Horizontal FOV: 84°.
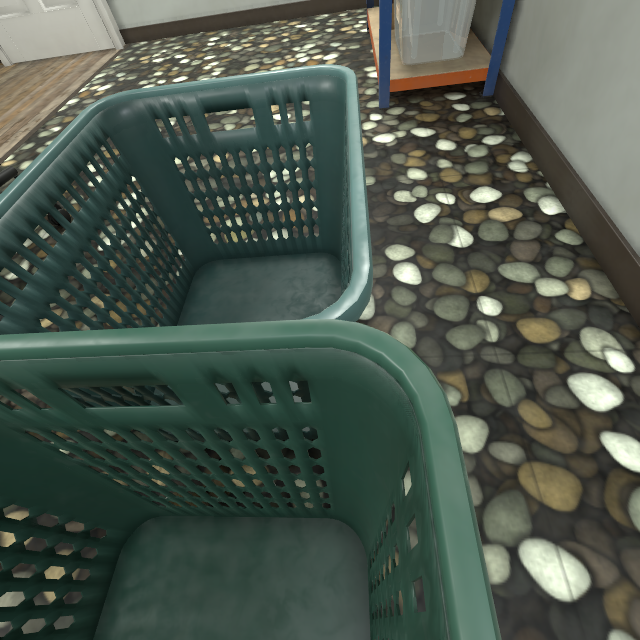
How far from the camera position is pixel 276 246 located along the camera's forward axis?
3.018 ft

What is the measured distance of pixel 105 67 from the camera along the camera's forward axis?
7.210 ft

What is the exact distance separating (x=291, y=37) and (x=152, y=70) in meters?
0.827

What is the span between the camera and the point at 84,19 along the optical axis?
2304 mm

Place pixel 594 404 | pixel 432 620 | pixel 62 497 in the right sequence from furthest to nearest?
pixel 594 404, pixel 62 497, pixel 432 620

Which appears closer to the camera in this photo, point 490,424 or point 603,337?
point 490,424

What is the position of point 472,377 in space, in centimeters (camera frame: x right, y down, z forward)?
(28.6, 10.8, 67.0)

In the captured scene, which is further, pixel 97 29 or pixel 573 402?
pixel 97 29

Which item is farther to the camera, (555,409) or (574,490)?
(555,409)

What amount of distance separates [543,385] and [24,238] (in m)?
0.863

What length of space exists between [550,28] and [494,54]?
306 mm

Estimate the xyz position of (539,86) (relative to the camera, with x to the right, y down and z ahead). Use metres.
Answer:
(0.633, -0.673, 1.030)

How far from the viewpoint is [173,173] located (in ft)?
2.587

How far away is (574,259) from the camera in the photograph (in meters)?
0.813

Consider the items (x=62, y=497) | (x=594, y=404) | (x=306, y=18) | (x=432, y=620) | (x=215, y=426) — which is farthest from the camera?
(x=306, y=18)

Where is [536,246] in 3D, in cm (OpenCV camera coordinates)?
(51.6, -17.5, 85.1)

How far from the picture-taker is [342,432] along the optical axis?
0.324 metres

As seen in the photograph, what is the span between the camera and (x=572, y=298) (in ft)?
2.458

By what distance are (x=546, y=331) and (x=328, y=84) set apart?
0.628 m

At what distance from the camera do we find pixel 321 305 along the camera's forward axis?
2.684ft

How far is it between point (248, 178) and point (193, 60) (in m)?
1.427

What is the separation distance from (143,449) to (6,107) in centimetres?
256.6

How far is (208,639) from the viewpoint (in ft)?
1.588
